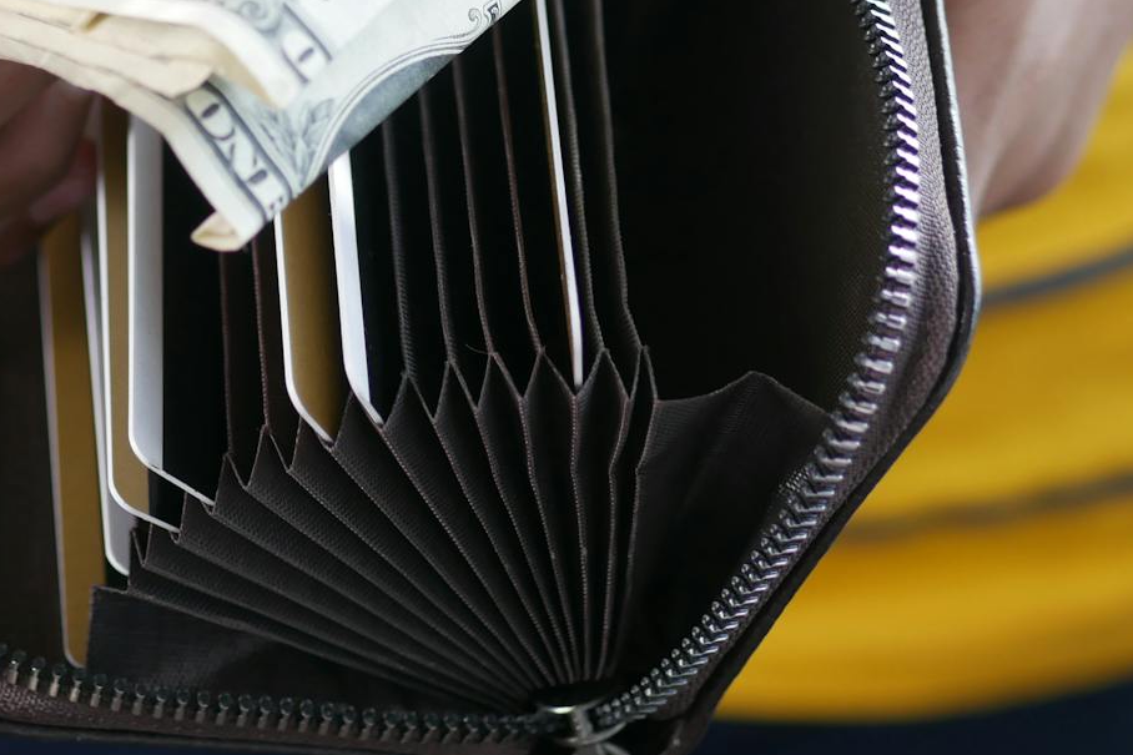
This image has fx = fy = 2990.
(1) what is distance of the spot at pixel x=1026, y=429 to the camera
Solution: Approximately 17 inches
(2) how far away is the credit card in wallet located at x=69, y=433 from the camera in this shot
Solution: Approximately 14 inches
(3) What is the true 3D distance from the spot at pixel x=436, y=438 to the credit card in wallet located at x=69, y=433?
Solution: Approximately 2 inches
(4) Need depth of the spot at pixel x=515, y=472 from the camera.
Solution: Approximately 13 inches
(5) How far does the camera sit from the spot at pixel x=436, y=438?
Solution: Approximately 13 inches
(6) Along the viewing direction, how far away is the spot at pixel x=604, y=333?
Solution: Approximately 13 inches
